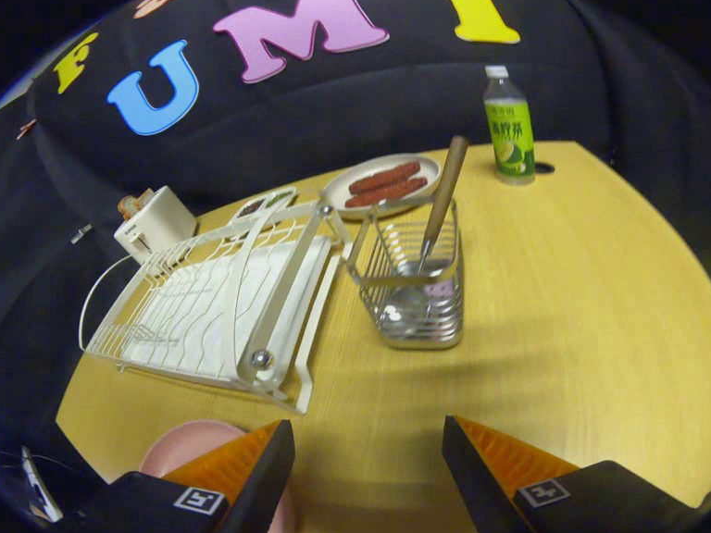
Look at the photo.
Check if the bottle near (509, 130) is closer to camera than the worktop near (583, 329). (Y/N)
N
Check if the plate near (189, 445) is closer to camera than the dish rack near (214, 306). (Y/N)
Y
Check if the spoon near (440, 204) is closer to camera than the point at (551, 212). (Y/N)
Y
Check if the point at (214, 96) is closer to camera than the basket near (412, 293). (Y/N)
N
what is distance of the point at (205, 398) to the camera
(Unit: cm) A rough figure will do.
About 28 cm.
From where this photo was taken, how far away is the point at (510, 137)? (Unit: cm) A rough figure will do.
33 cm from the camera.
